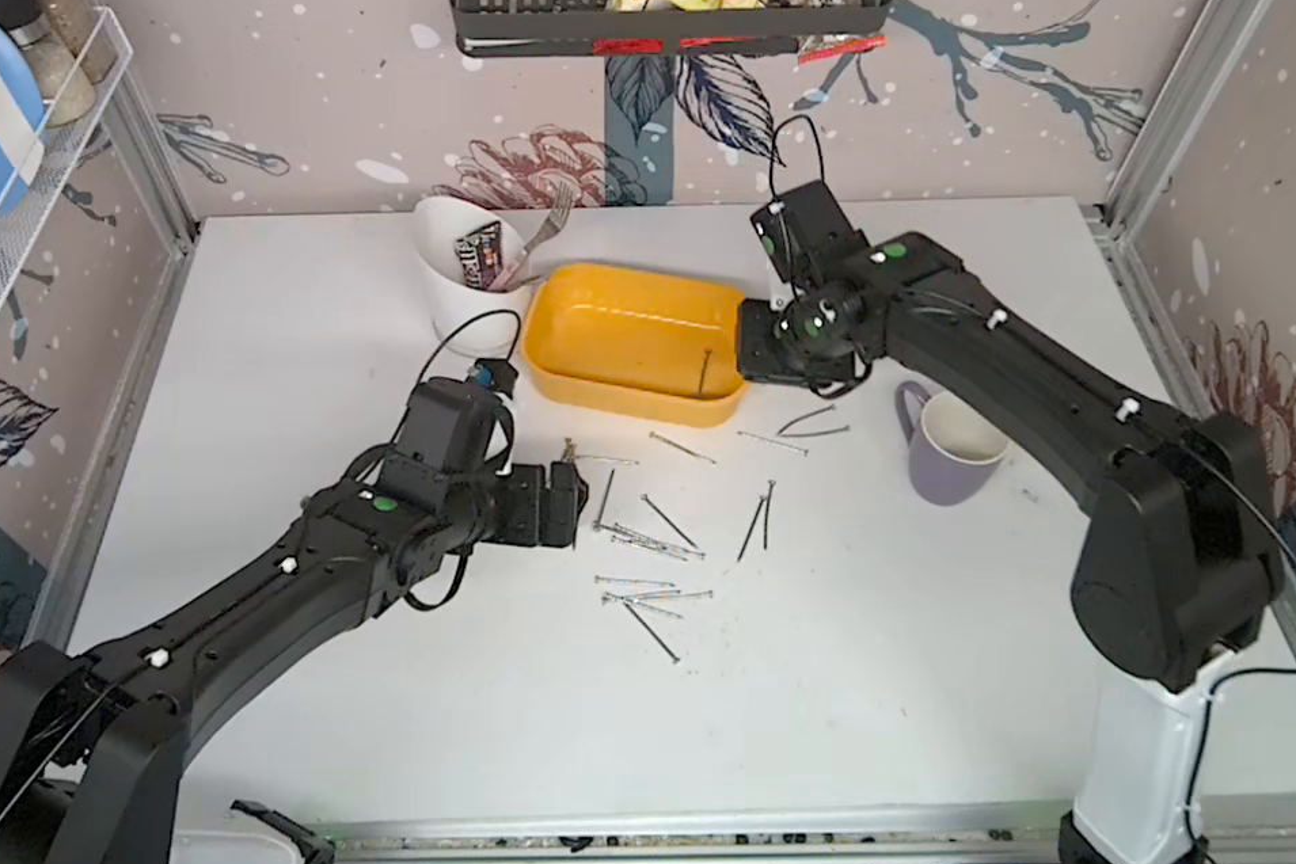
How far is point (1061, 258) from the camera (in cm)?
122.4
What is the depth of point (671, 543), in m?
0.96
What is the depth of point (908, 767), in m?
0.83
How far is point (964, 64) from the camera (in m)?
1.16
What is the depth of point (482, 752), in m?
0.84
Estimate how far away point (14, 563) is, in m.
0.95
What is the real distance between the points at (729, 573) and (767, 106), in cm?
56.3
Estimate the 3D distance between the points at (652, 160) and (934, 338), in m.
0.67
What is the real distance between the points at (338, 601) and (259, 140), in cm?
77.8
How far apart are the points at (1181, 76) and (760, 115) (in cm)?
46.9
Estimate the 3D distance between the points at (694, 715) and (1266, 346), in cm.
70.3
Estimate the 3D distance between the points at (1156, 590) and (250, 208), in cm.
109.1
